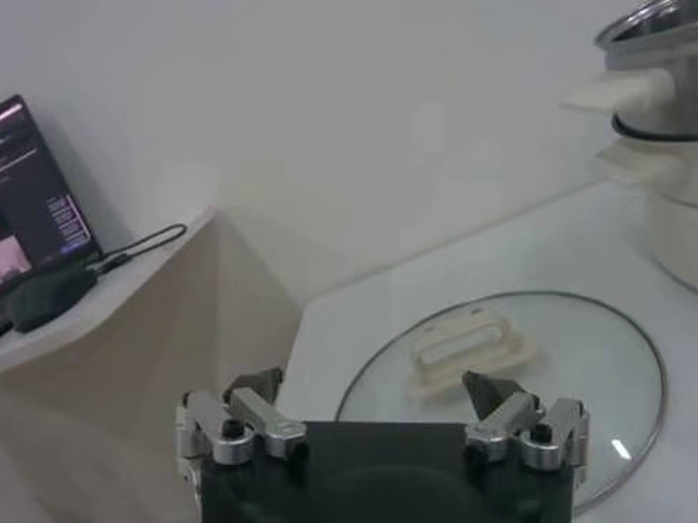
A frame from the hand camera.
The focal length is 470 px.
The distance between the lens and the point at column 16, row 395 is eight hundred fifty-three millimetres.
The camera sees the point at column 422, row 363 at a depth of three hundred ninety-five millimetres.
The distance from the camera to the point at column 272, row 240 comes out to seven hundred seventeen millimetres.
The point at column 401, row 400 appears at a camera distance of four hundred thirty-nine millimetres.
